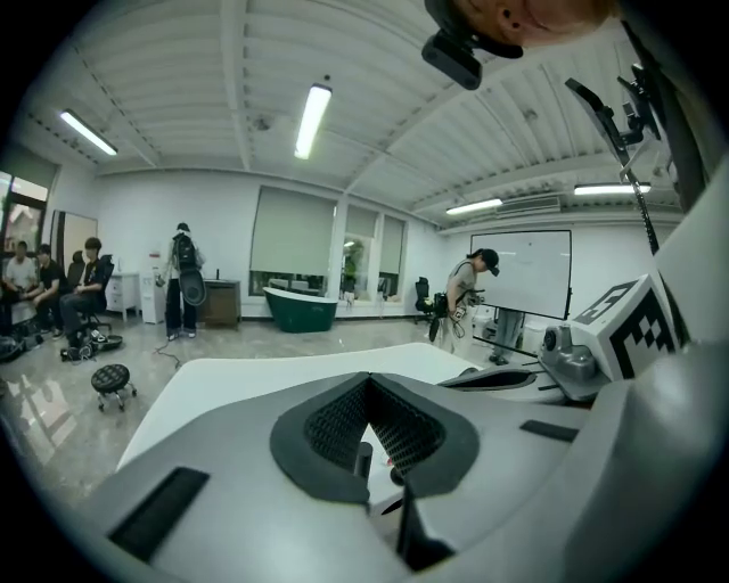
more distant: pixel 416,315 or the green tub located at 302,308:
Pixel 416,315
